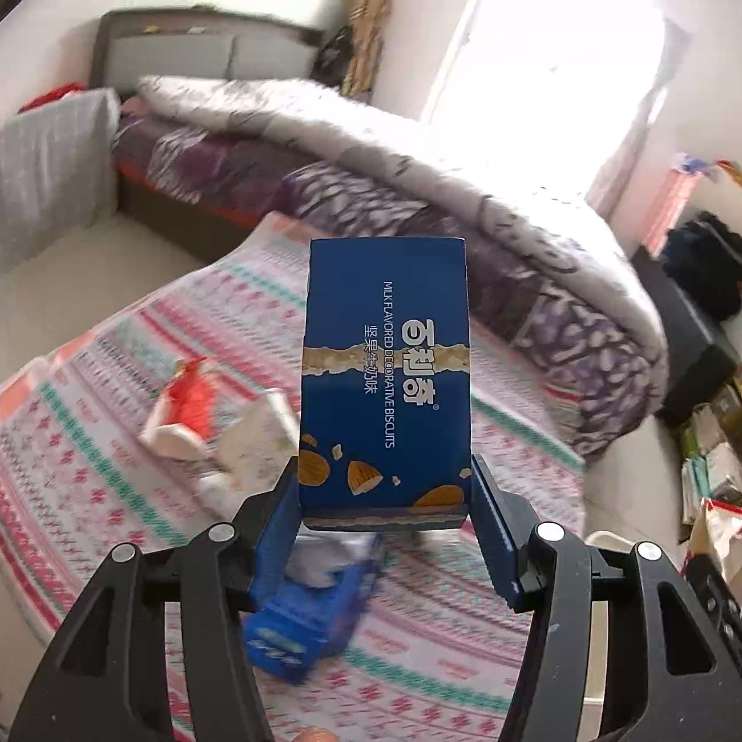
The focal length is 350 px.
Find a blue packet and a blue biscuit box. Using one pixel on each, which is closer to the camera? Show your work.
Blue packet: at (308, 617), depth ≈ 19.8 cm
Blue biscuit box: at (386, 366), depth ≈ 10.6 cm
Depths: 10.6 < 19.8
Closer to the camera: blue biscuit box
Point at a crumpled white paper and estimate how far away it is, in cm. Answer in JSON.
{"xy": [257, 440], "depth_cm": 27.9}
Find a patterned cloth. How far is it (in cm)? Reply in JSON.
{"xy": [108, 486], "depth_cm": 23.1}
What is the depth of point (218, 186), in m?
0.656
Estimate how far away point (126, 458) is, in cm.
25.4
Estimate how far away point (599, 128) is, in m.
1.607
